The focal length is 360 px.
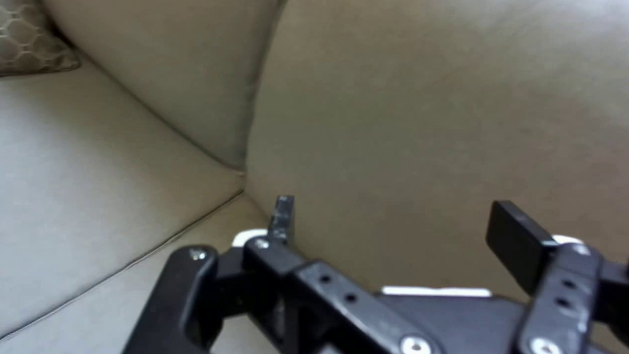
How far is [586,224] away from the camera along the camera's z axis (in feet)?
0.883

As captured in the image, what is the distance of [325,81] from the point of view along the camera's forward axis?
0.401 m

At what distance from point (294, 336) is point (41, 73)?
2.774 ft

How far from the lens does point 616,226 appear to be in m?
0.258

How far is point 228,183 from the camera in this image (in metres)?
0.595

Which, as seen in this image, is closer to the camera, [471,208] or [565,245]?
[565,245]

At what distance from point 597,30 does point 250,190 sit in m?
0.460

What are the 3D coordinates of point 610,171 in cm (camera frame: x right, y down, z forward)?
(21.1, -0.4, 25.8)

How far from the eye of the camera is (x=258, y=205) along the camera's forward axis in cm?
57.0

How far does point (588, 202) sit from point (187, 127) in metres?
0.571

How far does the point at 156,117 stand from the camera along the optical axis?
0.689 meters

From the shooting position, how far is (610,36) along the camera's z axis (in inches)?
10.19

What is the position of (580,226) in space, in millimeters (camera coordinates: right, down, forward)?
(199, 37, 272)

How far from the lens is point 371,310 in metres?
0.078

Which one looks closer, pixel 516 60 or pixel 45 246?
pixel 516 60

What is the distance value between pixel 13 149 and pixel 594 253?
72.1 centimetres

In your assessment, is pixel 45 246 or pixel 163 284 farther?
pixel 45 246
